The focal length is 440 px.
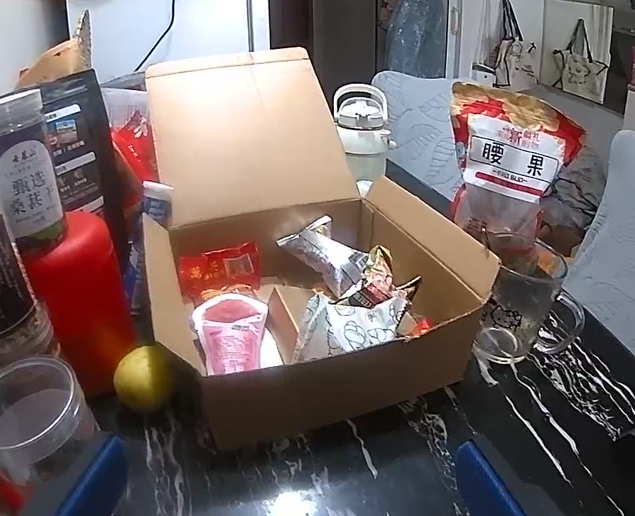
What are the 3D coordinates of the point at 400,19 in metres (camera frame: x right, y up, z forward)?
(0.454, 1.289, 2.066)

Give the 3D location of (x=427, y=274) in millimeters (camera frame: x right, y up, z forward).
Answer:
(109, -14, 420)

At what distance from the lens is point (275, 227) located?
502mm

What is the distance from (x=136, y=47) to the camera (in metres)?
0.927

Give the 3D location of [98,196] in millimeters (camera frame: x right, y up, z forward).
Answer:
(-223, 69, 408)

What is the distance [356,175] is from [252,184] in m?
0.304

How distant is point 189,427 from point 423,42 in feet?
7.356

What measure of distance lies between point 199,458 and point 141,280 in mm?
218

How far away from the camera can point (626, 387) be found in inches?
14.54

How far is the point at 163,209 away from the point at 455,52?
6.322ft

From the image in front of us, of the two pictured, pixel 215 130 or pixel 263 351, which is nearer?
pixel 263 351

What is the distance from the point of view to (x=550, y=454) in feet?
1.001

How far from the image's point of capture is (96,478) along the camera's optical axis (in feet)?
0.283

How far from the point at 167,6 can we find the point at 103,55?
200mm

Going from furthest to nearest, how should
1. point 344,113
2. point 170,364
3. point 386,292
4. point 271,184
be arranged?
point 344,113 → point 271,184 → point 386,292 → point 170,364

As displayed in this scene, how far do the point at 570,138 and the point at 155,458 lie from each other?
55.0 cm

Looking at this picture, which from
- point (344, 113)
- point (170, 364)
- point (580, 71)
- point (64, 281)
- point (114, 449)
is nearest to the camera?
point (114, 449)

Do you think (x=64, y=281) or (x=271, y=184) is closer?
(x=64, y=281)

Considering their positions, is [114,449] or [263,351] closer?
[114,449]

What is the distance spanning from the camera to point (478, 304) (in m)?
0.352

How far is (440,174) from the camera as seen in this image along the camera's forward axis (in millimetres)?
873

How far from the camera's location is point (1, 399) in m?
0.229

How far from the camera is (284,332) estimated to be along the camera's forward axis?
1.265 feet
